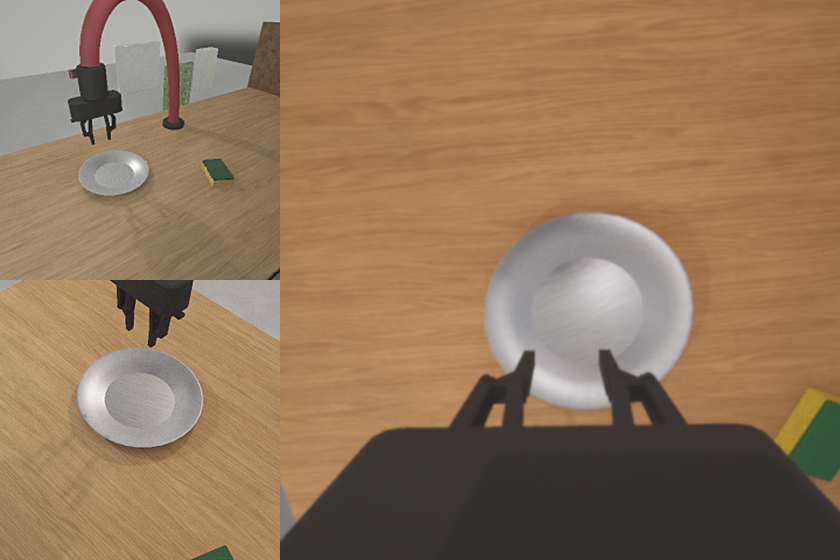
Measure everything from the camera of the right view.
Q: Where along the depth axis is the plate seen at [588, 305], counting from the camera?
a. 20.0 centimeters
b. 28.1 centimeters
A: b. 28.1 centimeters
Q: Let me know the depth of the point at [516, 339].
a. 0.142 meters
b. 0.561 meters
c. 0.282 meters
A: c. 0.282 meters
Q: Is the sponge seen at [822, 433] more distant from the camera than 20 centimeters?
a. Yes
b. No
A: a. Yes
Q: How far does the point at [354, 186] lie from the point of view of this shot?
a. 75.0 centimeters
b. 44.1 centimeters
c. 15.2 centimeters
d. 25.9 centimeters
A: d. 25.9 centimeters
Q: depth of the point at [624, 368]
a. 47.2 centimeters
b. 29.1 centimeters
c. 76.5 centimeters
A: b. 29.1 centimeters
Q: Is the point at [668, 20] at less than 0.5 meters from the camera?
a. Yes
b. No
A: a. Yes
